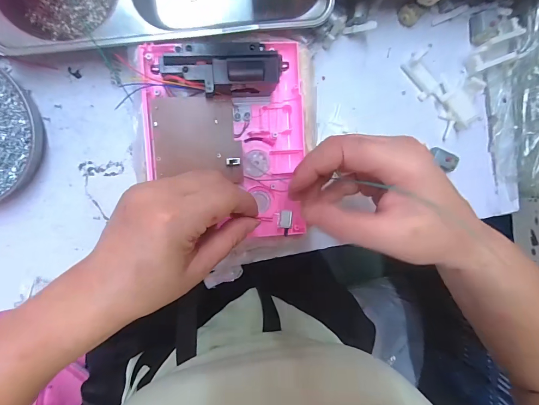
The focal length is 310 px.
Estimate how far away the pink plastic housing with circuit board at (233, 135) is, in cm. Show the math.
Endpoints: (253, 42), (253, 236)
True span ≈ 16.1 cm
Span in the image = 236 − 42 = 194 px
Depth = focal length × true span / span in the image = 310 × 16.1 / 194 = 25.7 cm
